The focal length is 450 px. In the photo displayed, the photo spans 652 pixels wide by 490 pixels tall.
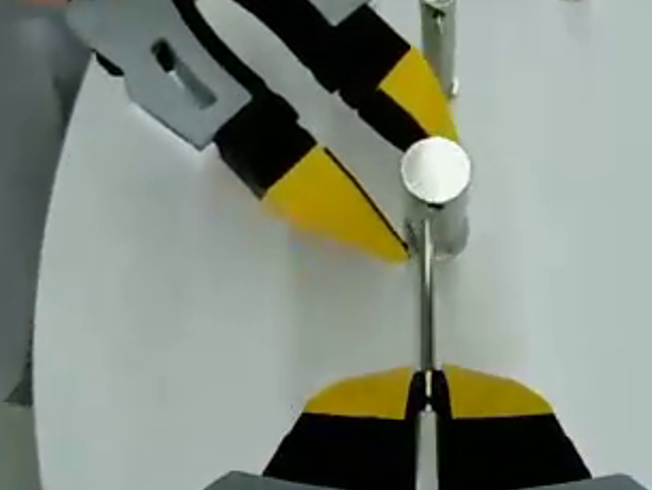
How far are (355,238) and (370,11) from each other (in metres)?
0.073

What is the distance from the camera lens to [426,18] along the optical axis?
0.144m

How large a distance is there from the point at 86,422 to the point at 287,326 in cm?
12.4

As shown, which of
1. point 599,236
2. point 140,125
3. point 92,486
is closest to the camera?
point 599,236

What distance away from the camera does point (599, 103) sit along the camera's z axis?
175 mm

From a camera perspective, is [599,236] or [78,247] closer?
[599,236]

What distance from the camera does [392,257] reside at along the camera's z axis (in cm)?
14.1

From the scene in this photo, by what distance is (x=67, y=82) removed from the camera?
10.73 inches

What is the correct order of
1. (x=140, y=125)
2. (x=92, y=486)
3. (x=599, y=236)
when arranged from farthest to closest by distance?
(x=140, y=125), (x=92, y=486), (x=599, y=236)

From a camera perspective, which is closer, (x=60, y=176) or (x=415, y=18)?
(x=415, y=18)

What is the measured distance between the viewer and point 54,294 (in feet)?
0.711

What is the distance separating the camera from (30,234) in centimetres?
26.7

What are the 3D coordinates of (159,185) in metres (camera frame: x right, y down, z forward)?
(-0.085, -0.027, 0.216)

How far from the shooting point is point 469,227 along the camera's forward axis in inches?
6.96

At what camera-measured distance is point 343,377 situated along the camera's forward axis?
175 millimetres

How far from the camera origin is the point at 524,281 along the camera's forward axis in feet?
0.547

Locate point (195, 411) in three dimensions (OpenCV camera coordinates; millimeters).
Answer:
(-59, 74, 185)

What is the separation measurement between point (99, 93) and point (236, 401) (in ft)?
0.640

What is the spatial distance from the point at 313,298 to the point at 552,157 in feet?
0.389

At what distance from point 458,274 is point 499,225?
27 mm

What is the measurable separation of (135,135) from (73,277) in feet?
0.273

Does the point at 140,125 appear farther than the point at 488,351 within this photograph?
Yes

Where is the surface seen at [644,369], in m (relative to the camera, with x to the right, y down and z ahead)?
(0.123, 0.056, 0.145)
